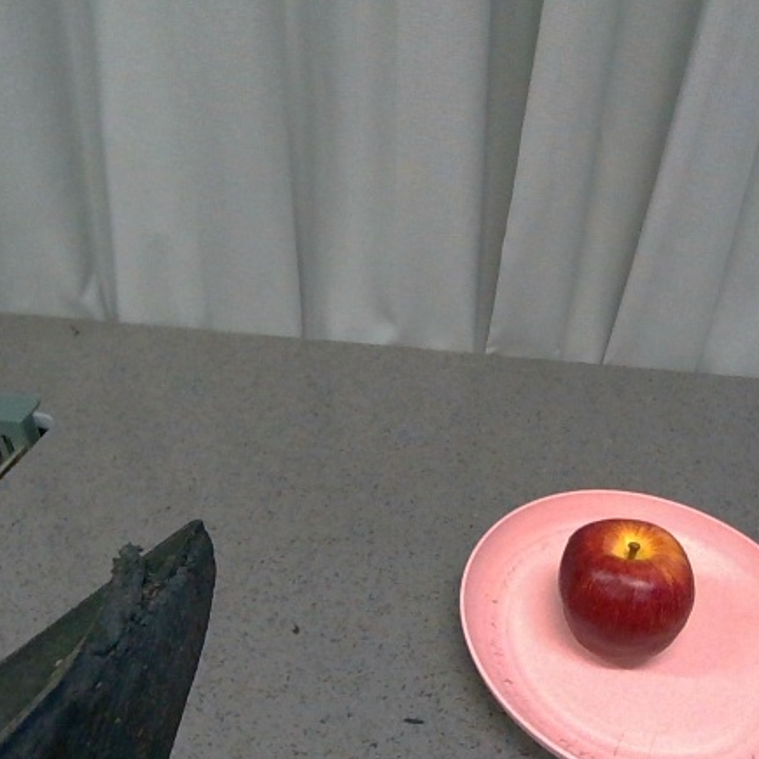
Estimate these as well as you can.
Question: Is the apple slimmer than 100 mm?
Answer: Yes

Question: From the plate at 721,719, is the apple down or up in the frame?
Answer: Up

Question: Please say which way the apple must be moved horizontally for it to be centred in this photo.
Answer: Left

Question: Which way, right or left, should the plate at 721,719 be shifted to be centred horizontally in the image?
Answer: Left

